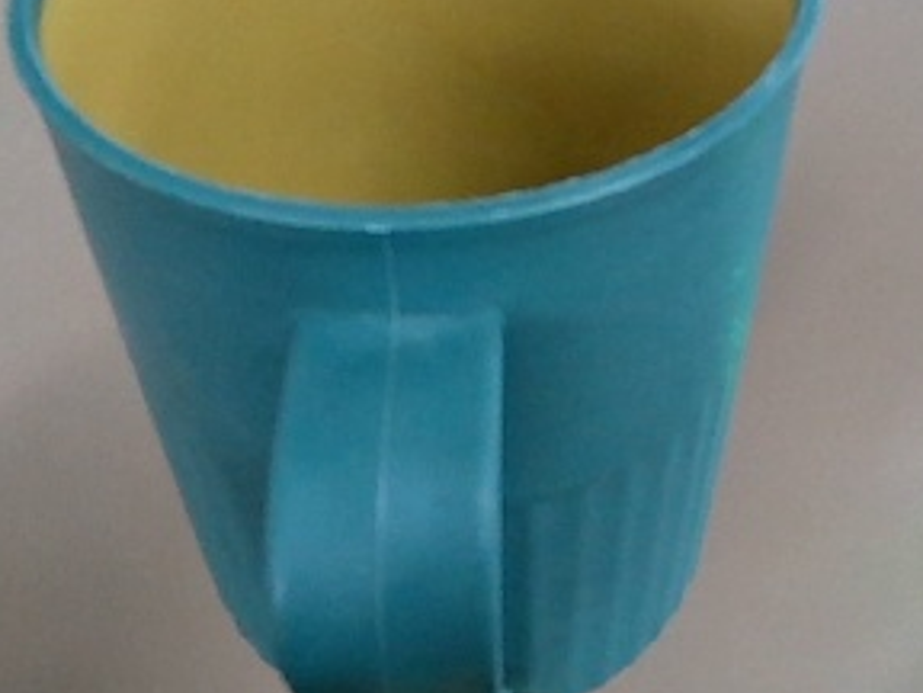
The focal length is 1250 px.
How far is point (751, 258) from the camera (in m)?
0.131
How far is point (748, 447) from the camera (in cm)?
59.3
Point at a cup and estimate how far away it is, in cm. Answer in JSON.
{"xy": [415, 75], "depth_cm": 16.9}
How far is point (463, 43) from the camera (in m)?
0.166
